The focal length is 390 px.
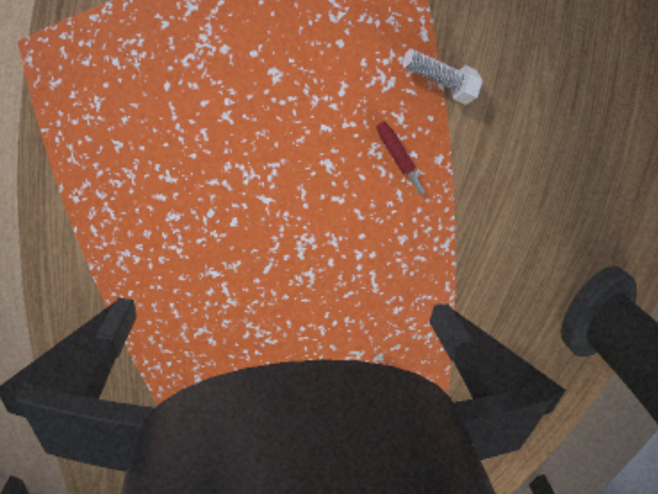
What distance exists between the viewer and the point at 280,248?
0.237m

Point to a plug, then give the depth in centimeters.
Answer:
(398, 154), 21.3 centimeters

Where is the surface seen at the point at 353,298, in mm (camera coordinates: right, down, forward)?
(17, 35, 262)

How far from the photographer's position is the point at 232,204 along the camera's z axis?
0.220m

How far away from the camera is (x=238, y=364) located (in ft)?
0.902

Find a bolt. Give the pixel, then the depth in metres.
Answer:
(446, 75), 0.191 metres

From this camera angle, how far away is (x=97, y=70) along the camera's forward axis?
6.78 inches

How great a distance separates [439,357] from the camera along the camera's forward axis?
30.1cm

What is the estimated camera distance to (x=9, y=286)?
1.142m

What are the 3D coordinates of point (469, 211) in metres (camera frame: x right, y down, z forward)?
(0.095, -0.021, 0.246)

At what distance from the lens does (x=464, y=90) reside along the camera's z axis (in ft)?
0.633

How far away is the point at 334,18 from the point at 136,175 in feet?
0.478

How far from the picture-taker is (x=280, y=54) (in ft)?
0.614
